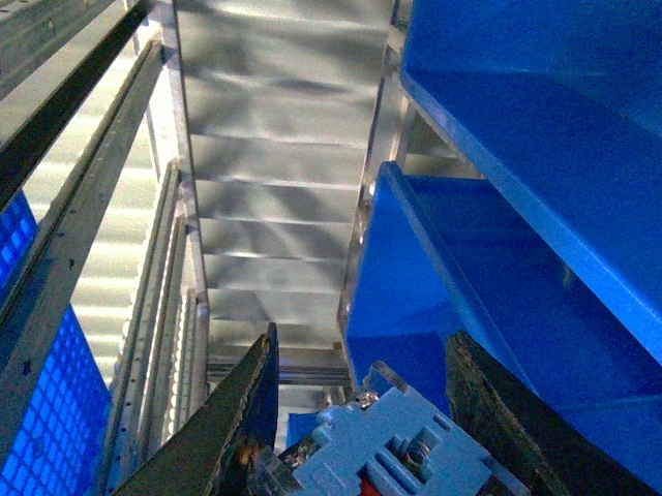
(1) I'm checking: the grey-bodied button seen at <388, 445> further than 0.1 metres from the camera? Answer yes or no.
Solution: No
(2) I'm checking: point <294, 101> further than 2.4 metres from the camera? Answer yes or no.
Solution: No
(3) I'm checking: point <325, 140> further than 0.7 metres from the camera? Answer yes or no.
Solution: Yes
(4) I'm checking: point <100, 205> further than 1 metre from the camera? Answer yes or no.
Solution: No
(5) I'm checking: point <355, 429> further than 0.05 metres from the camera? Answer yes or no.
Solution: Yes
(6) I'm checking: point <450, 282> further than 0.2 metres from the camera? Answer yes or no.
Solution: Yes
